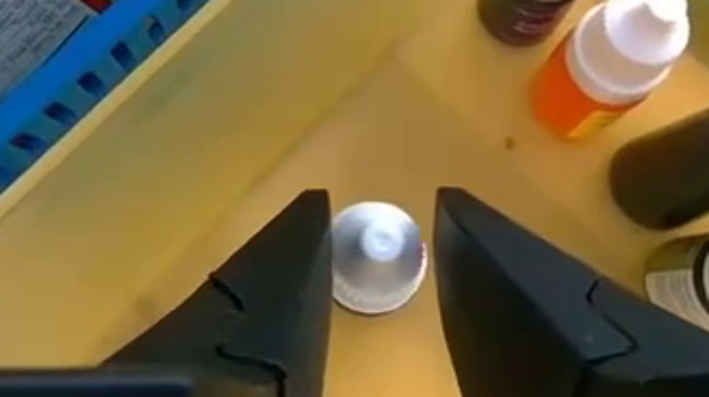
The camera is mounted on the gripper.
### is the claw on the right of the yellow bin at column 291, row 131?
Yes.

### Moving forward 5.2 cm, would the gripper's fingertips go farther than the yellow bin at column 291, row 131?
Yes.

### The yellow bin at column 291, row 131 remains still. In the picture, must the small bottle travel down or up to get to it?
Up.

